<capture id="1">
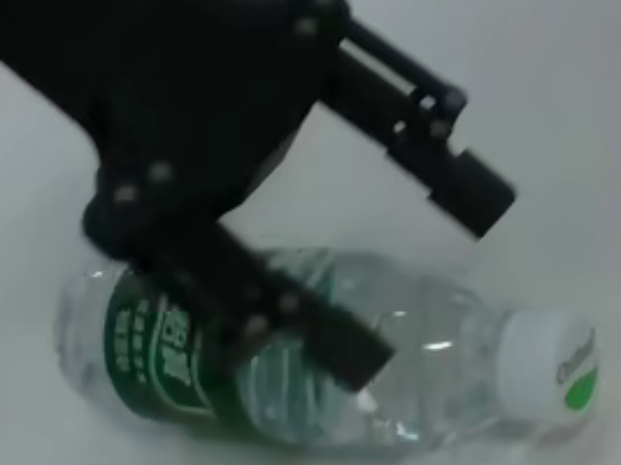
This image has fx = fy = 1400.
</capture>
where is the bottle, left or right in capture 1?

Right.

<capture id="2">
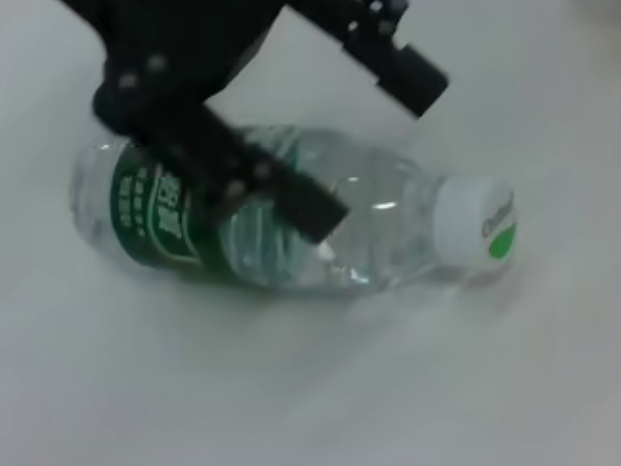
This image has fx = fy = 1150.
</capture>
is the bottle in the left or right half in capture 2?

Right.

